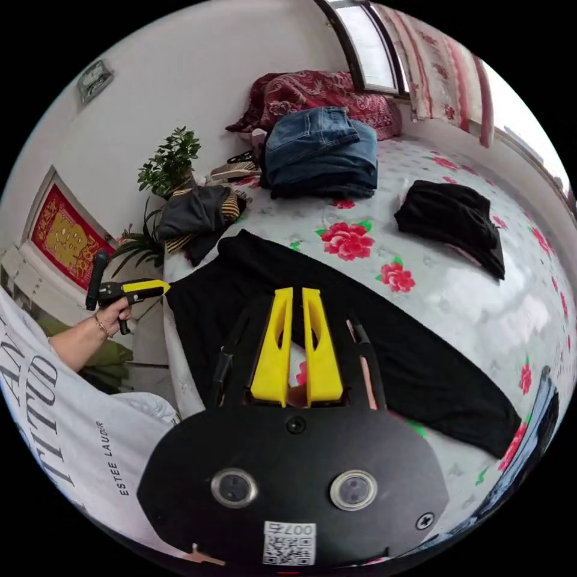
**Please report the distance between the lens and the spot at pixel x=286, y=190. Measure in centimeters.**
Estimated at 47.0 cm.

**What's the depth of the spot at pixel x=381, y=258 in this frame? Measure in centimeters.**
That's 32.8 cm.

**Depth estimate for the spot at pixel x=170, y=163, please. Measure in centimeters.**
Roughly 51.8 cm from the viewpoint.

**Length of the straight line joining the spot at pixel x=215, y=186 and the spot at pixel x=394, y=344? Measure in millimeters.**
Around 646 mm.

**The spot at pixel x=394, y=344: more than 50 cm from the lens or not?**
No

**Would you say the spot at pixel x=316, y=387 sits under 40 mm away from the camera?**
No

